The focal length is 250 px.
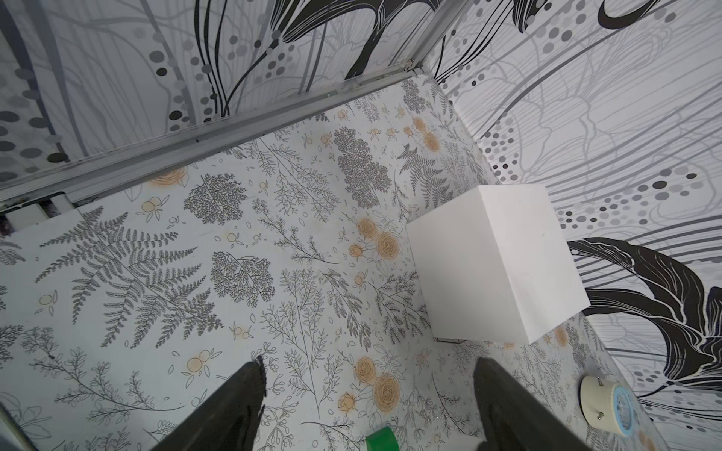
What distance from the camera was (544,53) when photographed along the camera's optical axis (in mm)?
453

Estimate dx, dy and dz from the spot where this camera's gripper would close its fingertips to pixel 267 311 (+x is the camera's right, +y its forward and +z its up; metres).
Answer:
(-0.110, 0.191, -0.038)

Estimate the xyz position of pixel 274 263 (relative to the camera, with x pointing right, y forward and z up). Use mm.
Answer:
(-108, 304, -41)

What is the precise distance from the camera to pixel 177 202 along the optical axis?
275mm

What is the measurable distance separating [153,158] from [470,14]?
0.586 m

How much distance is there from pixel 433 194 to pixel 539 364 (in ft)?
1.164

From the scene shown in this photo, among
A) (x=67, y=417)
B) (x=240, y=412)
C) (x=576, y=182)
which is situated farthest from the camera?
(x=576, y=182)

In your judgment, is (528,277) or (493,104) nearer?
(528,277)

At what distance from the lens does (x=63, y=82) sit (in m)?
0.212

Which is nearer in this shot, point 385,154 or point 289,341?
point 289,341

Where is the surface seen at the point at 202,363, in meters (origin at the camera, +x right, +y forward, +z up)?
(-0.158, 0.248, -0.125)

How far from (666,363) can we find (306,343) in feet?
2.665

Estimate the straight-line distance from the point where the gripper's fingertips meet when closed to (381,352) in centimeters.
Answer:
26.3

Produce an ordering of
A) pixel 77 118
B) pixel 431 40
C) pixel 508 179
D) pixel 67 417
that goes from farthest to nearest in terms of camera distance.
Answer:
pixel 508 179, pixel 431 40, pixel 77 118, pixel 67 417

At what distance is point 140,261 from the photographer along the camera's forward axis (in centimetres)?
24.8

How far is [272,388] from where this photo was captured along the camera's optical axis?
10.57 inches

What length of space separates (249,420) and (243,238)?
24.0cm

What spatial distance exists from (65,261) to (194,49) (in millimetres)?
219

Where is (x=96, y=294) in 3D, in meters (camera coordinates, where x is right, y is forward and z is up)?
(-0.240, 0.227, -0.056)

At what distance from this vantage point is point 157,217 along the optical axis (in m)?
0.263

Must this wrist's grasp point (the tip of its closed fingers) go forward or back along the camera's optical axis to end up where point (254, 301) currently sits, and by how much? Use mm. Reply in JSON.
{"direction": "forward", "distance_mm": 188}

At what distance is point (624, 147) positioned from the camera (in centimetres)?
44.8

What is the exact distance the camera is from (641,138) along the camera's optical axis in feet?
1.405

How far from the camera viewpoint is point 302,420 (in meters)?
0.274

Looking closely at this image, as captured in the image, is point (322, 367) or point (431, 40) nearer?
point (322, 367)

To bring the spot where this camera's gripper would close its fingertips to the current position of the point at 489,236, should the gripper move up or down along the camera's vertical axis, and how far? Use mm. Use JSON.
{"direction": "up", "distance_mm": 41}

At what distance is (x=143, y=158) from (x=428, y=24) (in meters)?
0.547
